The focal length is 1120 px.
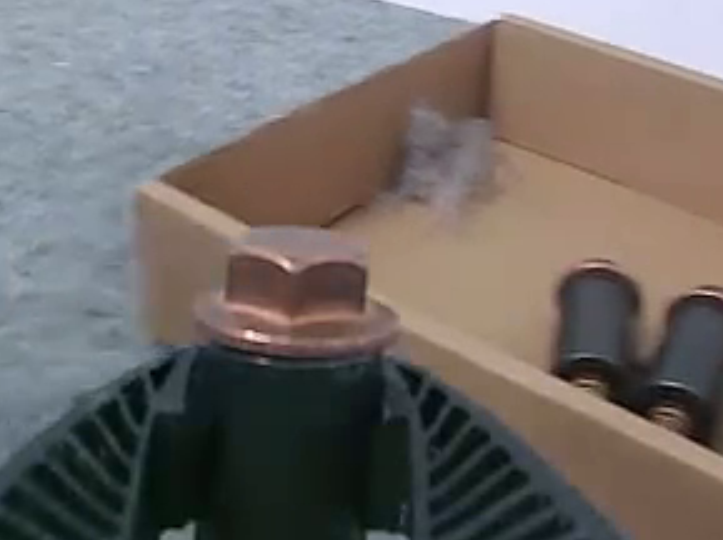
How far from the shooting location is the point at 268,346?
11.0 cm

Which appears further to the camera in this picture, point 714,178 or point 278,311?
point 714,178

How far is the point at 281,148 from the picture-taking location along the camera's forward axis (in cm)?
28.1

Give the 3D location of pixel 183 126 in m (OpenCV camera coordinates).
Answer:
(-0.059, -0.047, 0.368)

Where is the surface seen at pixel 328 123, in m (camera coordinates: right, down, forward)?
(-0.009, -0.038, 0.294)

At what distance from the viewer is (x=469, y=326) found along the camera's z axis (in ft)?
0.919

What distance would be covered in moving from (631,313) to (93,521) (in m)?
0.184

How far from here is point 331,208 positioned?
0.310m

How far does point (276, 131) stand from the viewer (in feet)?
0.907

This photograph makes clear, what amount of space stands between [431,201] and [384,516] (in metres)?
0.209

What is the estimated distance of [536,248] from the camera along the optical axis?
0.312 meters

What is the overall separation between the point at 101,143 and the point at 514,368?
7.85 inches

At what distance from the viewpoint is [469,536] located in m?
0.096

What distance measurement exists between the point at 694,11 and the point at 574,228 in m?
0.149

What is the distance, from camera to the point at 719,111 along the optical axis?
315 millimetres

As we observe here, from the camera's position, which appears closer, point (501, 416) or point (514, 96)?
point (501, 416)

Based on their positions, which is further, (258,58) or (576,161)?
(258,58)
